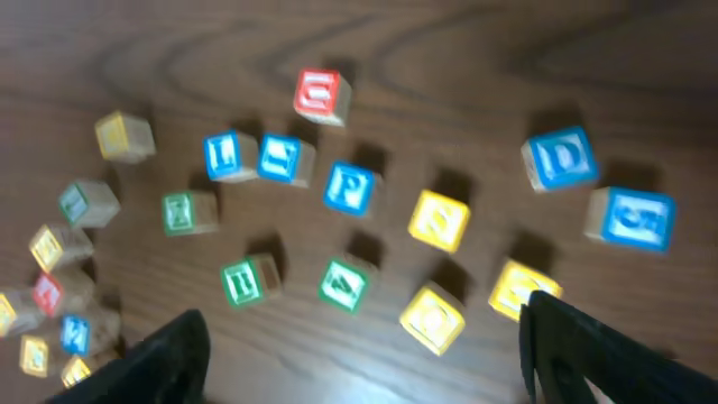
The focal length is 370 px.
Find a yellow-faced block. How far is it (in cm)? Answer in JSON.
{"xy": [522, 279], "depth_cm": 21.3}
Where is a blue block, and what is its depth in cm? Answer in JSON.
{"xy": [559, 158], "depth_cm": 21.1}
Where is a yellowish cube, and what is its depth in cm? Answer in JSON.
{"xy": [440, 219], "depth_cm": 22.9}
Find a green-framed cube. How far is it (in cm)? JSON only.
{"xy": [191, 205], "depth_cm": 28.5}
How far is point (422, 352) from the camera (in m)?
0.26
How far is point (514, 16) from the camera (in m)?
0.25
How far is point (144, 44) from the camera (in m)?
0.34
